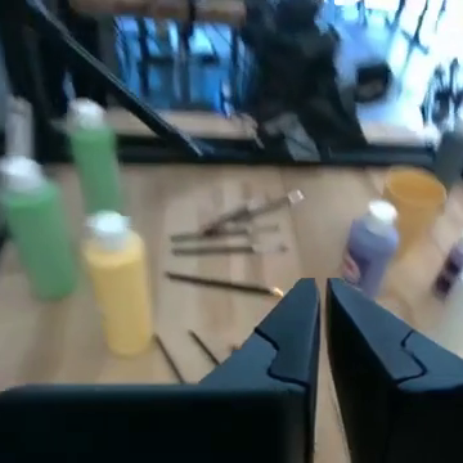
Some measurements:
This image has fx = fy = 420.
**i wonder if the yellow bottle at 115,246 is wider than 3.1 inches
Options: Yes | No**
No

